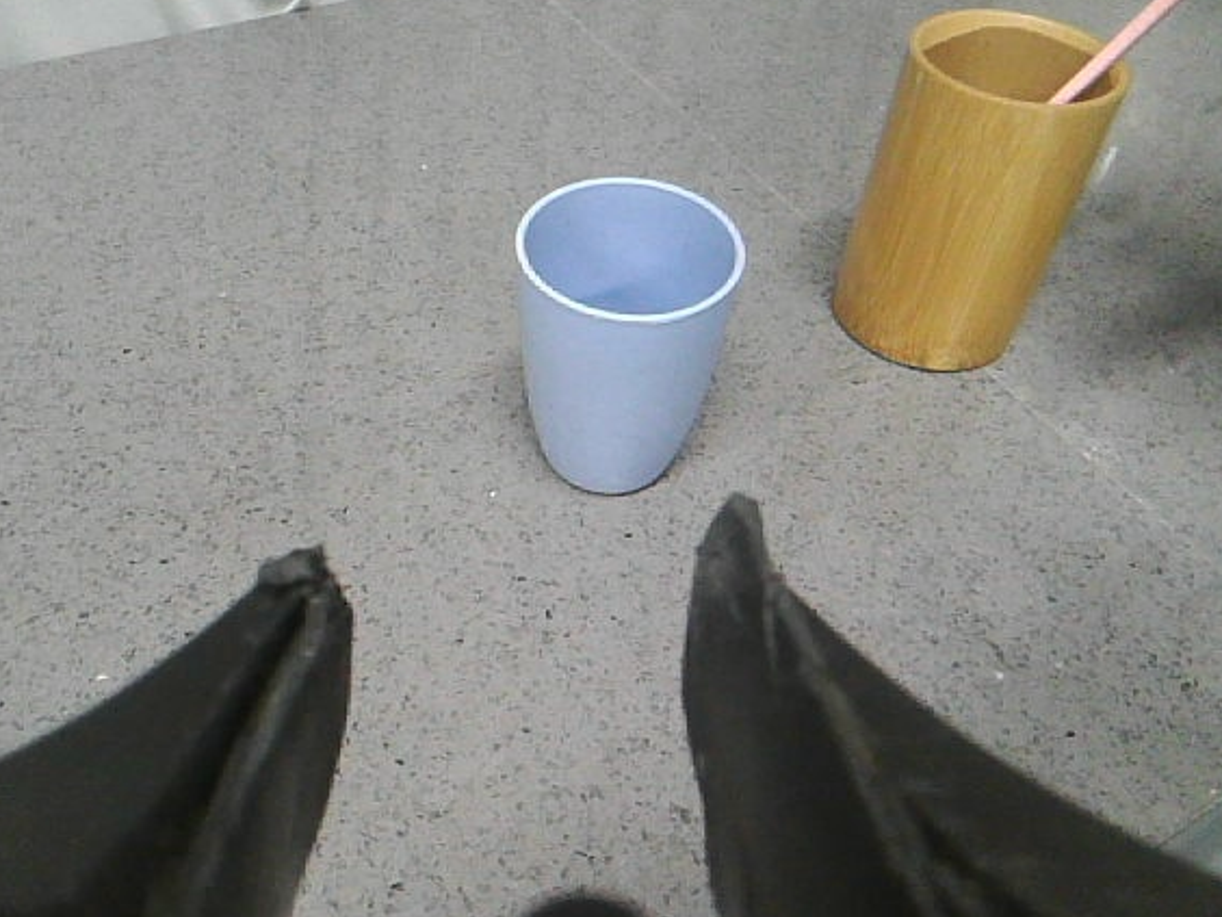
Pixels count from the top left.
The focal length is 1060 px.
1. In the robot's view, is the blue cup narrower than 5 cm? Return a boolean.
false
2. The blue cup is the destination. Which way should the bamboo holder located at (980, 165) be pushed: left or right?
left
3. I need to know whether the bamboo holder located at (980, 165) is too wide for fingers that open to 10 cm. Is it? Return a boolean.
false
